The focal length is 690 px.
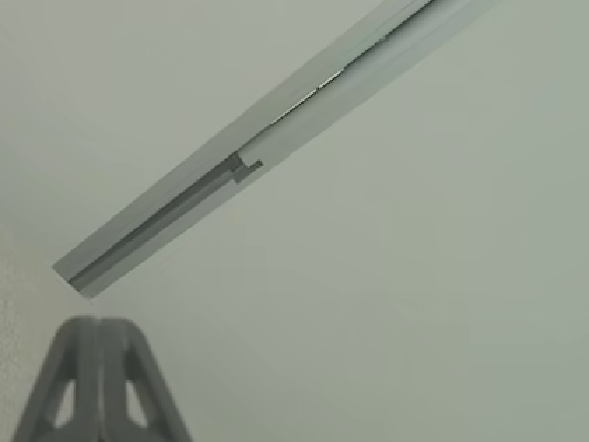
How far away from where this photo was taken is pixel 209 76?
0.724 meters

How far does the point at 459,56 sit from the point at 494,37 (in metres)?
0.040

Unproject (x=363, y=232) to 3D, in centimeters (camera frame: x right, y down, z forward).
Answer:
(7.7, 1.5, 85.9)

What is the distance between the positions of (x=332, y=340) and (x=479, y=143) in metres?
0.287

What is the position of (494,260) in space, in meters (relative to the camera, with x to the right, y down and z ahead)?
(0.239, 0.052, 0.933)

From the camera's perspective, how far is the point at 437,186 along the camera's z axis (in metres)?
0.869

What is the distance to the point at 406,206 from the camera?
86.5 centimetres

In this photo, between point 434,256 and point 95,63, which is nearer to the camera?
point 95,63

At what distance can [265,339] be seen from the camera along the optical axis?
877 millimetres

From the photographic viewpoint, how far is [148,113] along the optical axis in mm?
715

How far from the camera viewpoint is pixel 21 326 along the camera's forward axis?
1.084 ft

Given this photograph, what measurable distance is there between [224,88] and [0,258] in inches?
16.31

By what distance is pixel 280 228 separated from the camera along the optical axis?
2.657ft

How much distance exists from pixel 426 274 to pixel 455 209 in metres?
0.087

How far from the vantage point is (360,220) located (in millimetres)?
849

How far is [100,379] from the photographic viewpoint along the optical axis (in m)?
0.084

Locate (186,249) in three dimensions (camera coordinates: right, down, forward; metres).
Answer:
(-0.123, 0.032, 0.801)

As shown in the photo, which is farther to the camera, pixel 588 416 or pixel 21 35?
pixel 588 416

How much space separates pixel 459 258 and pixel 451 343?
12.2 cm

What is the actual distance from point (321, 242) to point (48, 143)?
339 mm
